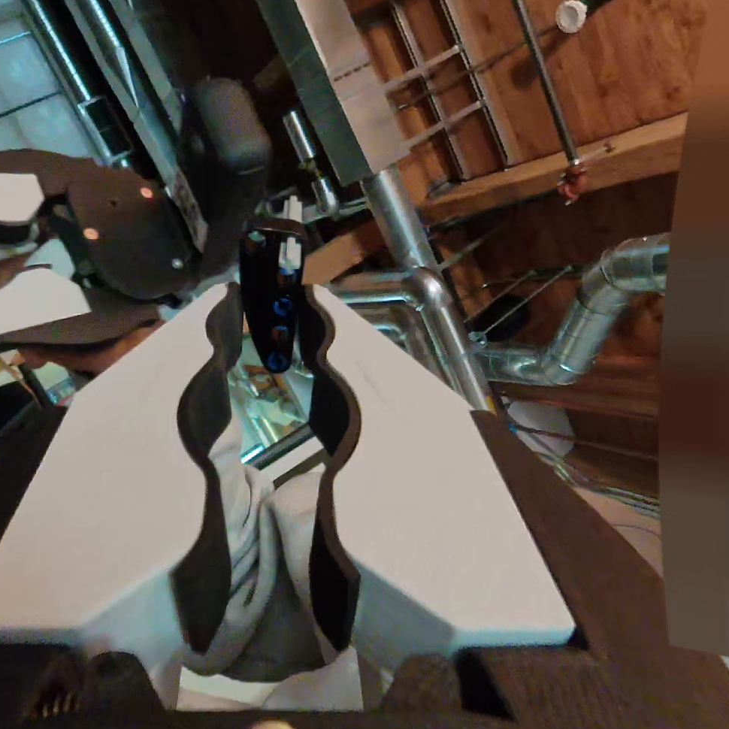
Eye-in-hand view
Query: For this image, determine the depth of the spot at pixel (205, 71). Answer in a sentence.
Result: I'd estimate 4.72 m.
Query: please estimate depth for the spot at pixel (491, 331)
Tell me briefly.
Result: Maybe 3.81 m.
Query: Work out how far the spot at pixel (29, 642) is from the camera's viewpoint. Answer in a sentence.
Result: The spot at pixel (29, 642) sits about 0.06 m away.
Query: Less than 7 m from the camera: is that where the spot at pixel (583, 75) is?
Result: Yes.
Query: How far is the spot at pixel (573, 664) from where the picture was taken? Answer in a sentence.
Result: The spot at pixel (573, 664) sits about 0.07 m away.
Query: Tell me the distance from the viewpoint to the spot at pixel (587, 74). Tell me briefly.
Result: 2.85 m or so.
